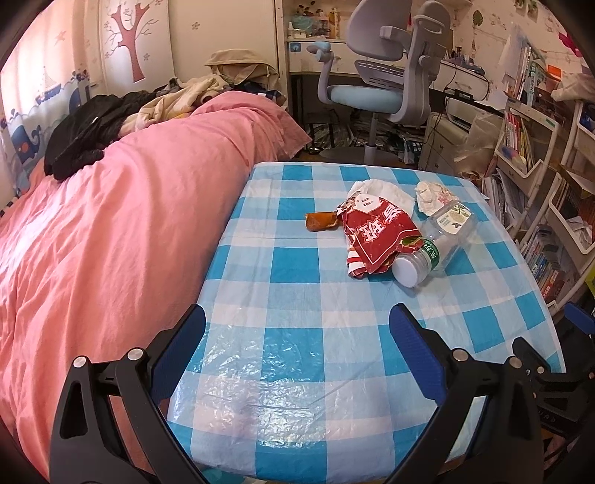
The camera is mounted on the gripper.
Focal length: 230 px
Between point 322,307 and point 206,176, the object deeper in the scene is point 206,176.
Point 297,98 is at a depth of 1182mm.
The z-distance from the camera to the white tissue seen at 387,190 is 352mm.
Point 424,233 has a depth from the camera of 239mm.
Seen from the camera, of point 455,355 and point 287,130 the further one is point 287,130.
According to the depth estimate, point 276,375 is 176mm from the camera.
